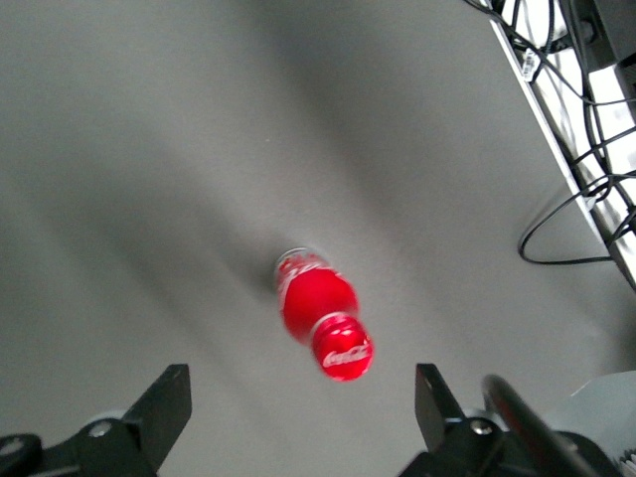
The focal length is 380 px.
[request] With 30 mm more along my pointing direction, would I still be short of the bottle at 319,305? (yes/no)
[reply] yes
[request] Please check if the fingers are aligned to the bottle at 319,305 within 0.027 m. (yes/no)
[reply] yes
